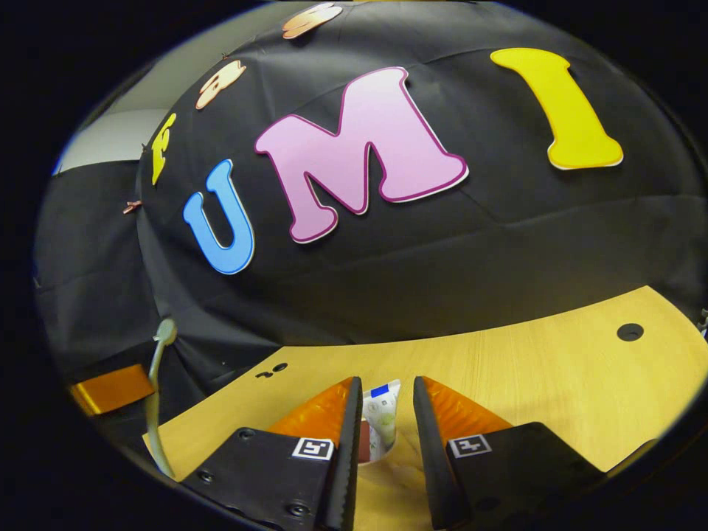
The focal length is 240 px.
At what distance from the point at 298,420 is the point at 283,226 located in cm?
45.3

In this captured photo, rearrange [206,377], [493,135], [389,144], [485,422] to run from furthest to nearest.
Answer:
[206,377], [389,144], [493,135], [485,422]

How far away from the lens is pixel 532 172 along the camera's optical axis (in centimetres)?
26.0

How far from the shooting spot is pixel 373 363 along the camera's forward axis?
469 millimetres

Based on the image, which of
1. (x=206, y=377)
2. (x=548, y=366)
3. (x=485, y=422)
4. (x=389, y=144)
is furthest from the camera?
(x=206, y=377)

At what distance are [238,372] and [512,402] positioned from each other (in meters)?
0.93

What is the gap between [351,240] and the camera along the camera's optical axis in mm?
438

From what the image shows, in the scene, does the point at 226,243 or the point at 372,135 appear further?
the point at 226,243

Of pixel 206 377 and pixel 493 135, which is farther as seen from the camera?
pixel 206 377

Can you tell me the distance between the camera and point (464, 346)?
0.39 m

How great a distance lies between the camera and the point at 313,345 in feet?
2.24

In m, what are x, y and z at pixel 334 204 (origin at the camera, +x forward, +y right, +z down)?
(0.419, -0.037, -0.126)

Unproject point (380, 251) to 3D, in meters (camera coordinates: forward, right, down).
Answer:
(0.424, 0.048, -0.030)

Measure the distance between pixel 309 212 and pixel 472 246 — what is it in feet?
1.01

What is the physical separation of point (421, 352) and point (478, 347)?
4.67 inches

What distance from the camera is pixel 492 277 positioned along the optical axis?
0.36m

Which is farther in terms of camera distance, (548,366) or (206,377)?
(206,377)

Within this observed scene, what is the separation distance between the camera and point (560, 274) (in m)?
0.30

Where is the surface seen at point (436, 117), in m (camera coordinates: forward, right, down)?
(0.289, 0.120, -0.268)

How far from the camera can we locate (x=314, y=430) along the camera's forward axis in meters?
0.08

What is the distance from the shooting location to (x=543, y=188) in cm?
25.9

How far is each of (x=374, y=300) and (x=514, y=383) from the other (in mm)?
325

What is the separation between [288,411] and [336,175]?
1.723ft
